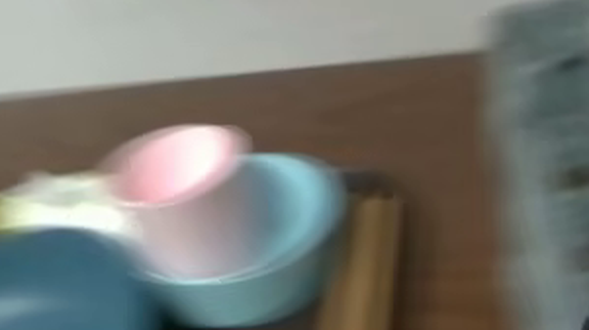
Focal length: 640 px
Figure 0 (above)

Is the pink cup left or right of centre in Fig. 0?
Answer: left
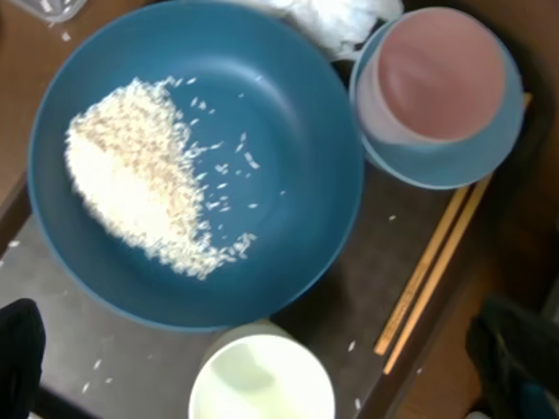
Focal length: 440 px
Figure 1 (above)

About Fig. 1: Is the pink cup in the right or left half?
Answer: right
